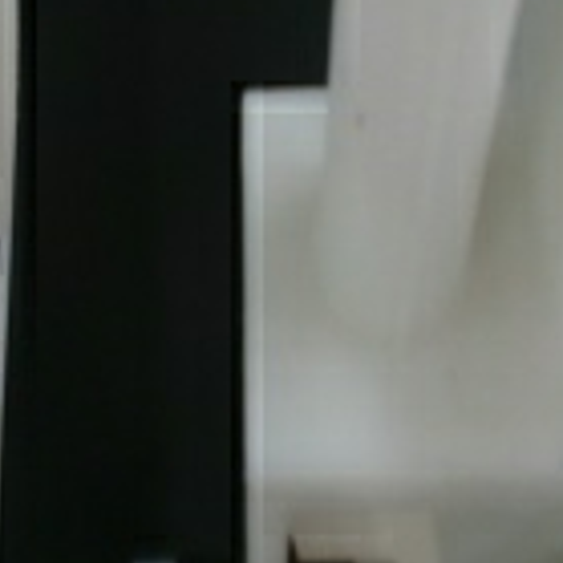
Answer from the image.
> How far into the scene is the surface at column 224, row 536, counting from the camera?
Around 12.3cm.
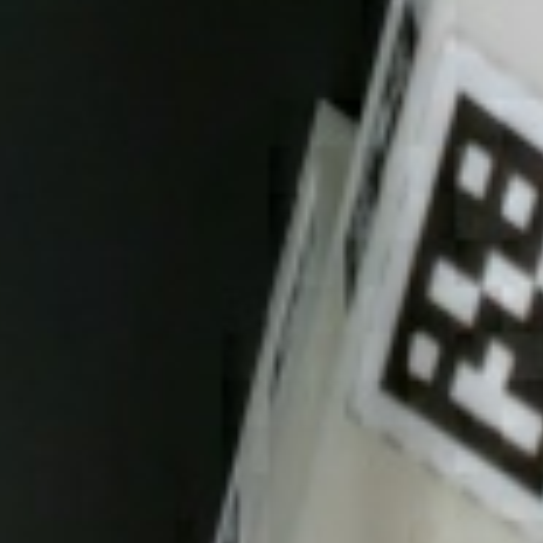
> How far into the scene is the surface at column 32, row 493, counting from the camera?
Around 21.6cm.
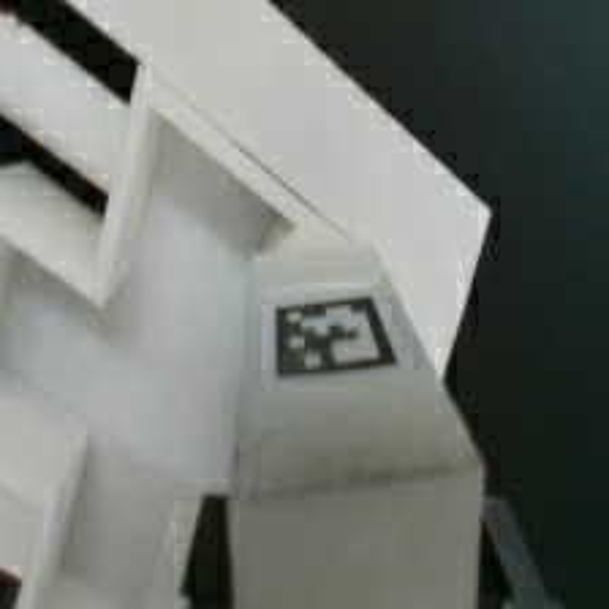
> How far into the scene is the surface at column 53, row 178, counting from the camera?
Around 12.7cm.
